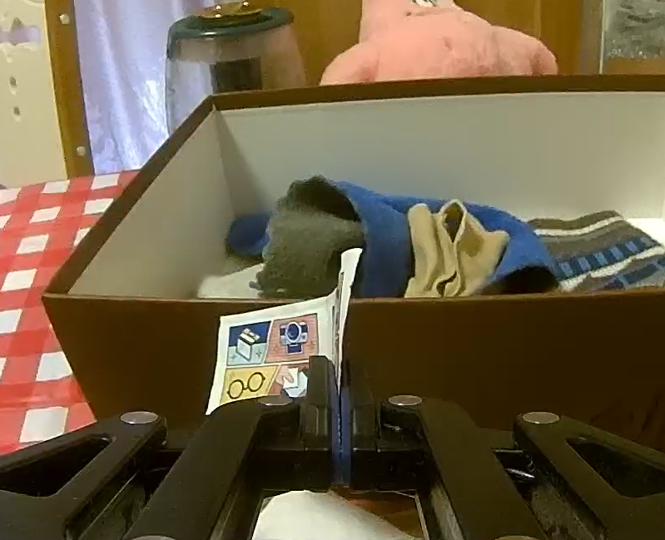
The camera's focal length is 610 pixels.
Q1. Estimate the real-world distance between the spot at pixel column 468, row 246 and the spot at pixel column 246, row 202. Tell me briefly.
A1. They're about 18.3 cm apart.

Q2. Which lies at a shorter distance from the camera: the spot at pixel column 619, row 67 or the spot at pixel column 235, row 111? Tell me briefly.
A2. The spot at pixel column 235, row 111 is closest.

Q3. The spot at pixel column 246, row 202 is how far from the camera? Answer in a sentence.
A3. The spot at pixel column 246, row 202 sits about 47.4 cm away.

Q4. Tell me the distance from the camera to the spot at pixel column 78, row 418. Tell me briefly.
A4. Around 33.6 cm.

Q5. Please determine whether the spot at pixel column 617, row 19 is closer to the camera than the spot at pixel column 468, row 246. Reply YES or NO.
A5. NO.

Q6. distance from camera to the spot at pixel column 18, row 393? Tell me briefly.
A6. Around 35.2 cm.

